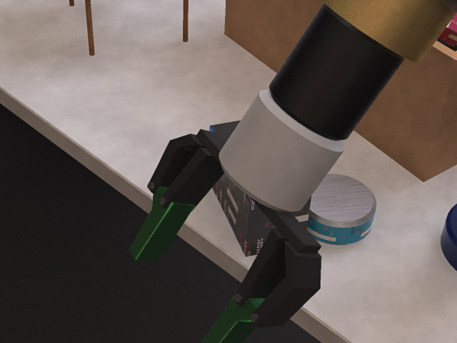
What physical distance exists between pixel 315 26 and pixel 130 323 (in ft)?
4.900

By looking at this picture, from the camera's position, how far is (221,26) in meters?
1.202

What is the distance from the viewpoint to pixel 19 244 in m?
1.990

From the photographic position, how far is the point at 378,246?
34.00 inches

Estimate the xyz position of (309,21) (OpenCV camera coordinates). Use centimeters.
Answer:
(10.3, -19.0, 101.2)

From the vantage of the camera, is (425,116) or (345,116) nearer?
(345,116)

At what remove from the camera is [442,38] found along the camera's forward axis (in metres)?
1.003

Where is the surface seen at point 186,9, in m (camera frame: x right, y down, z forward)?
(-0.059, -0.229, 1.131)

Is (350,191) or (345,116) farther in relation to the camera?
(350,191)

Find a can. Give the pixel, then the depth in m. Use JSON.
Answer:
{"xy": [341, 211], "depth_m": 0.853}

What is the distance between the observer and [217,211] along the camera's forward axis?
89.6cm

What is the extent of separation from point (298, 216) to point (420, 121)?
199 mm

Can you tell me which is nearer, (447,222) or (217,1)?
(447,222)

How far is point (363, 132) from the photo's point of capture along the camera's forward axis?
1.006m

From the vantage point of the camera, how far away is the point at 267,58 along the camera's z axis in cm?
111.9

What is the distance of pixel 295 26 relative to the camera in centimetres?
103.9

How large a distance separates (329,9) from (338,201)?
48.0 centimetres

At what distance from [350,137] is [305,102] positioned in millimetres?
613
